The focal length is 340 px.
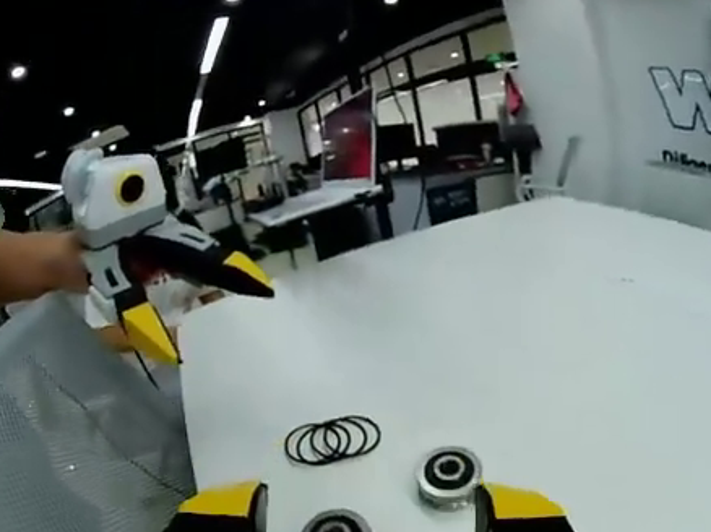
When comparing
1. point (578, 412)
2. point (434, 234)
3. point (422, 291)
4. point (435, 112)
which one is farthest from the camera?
point (435, 112)

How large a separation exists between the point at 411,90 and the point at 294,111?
1918mm

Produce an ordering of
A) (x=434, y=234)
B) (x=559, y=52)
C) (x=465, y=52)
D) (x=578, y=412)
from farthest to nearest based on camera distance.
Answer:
1. (x=465, y=52)
2. (x=559, y=52)
3. (x=434, y=234)
4. (x=578, y=412)

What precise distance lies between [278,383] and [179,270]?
14.9 centimetres

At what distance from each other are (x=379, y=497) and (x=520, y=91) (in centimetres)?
274.7

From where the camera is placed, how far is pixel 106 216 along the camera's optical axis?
0.681ft

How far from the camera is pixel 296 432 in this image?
254 millimetres

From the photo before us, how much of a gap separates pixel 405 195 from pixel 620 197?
1.359 metres

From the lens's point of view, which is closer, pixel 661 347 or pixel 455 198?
pixel 661 347

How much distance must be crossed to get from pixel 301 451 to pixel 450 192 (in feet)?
6.919

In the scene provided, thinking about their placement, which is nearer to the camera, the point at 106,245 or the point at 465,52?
the point at 106,245

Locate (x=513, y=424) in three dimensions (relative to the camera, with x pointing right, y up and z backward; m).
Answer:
(0.119, -0.116, -0.219)

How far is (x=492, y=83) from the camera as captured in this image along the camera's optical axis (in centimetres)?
308.4

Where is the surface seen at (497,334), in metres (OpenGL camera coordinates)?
(0.150, -0.070, -0.336)

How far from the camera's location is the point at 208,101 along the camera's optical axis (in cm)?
414.9

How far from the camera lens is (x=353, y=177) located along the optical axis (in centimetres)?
79.6

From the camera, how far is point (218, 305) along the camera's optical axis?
56.7 cm

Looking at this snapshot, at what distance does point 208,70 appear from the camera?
10.940 feet

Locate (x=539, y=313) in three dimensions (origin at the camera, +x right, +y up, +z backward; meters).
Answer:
(0.215, -0.051, -0.359)

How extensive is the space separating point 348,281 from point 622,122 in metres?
2.080

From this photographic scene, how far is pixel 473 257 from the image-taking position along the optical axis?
57.3 cm

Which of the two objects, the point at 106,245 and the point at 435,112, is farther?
the point at 435,112

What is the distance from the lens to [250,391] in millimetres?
317
